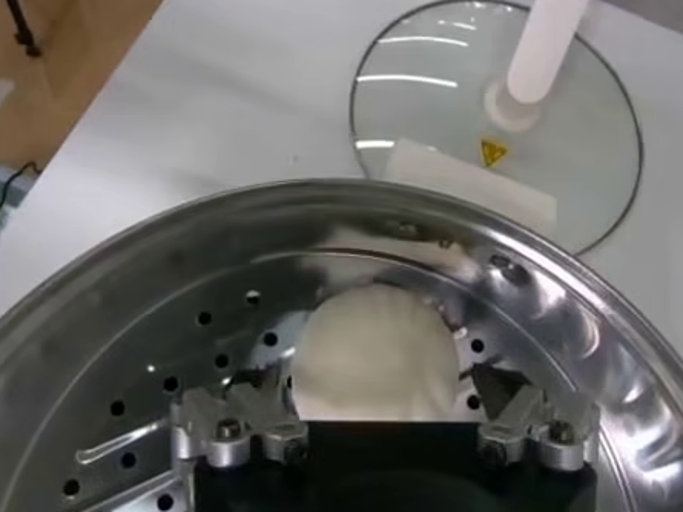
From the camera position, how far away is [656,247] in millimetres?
442

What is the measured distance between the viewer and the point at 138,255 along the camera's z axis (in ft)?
0.601

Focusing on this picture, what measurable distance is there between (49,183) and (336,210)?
33.0cm

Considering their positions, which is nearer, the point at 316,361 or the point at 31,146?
the point at 316,361

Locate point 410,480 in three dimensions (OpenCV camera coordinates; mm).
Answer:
(19, 61, 136)

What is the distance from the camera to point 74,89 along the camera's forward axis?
1.311 meters

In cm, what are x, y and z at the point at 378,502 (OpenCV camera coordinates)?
(0.9, 6.2, 12.6)

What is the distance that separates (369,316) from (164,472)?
0.386ft

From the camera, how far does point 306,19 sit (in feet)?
1.646

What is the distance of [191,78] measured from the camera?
46.8 centimetres

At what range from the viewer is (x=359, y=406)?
0.207 m

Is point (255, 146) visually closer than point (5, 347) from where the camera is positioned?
No

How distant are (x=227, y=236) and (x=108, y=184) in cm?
24.7

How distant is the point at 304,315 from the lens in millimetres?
250

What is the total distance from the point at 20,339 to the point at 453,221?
0.163 meters

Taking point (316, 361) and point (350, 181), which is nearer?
point (350, 181)

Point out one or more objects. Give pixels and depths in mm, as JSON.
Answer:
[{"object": "bun", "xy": [376, 354], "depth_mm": 207}]

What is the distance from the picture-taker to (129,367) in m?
0.235
